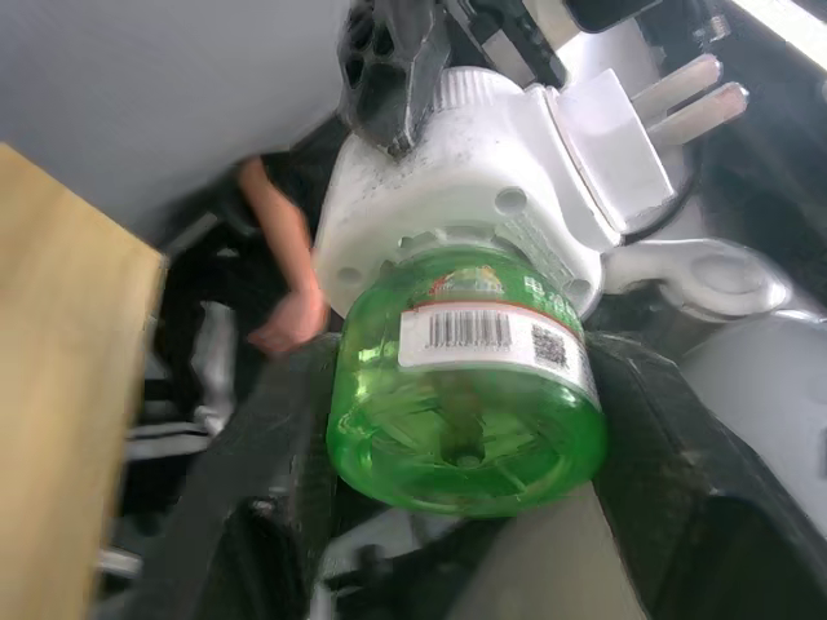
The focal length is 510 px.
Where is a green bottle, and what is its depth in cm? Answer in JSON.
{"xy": [468, 394], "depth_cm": 6.8}
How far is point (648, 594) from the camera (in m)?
0.07
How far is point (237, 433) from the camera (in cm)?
6.8
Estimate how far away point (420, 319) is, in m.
0.07
